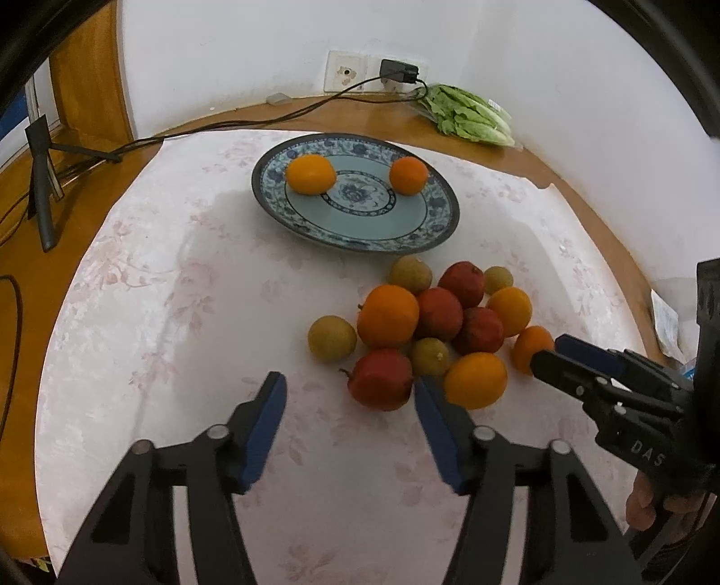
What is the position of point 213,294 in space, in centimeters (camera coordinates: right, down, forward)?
(-8.3, -0.8, 15.5)

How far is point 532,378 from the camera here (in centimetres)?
16.4

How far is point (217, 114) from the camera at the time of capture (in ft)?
1.024

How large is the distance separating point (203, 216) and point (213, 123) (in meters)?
0.236

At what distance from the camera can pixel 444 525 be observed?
10.8cm

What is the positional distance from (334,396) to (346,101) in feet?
1.571

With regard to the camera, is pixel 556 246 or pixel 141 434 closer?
pixel 141 434

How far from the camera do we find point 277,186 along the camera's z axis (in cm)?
20.6

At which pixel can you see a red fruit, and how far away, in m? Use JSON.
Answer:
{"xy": [381, 379], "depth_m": 0.120}

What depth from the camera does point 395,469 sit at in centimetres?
12.3

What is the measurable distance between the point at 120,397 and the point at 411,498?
0.554 ft

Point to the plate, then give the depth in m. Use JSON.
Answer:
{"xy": [355, 234], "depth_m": 0.194}

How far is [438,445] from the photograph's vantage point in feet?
0.264

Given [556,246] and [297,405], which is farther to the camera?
[556,246]

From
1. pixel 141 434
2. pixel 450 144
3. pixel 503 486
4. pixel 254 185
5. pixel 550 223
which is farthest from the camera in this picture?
pixel 450 144

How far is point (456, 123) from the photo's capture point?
37.5 centimetres

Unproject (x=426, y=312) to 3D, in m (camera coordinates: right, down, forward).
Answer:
(0.042, 0.002, 0.145)

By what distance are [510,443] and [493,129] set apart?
1.683 feet

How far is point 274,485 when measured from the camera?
0.109m
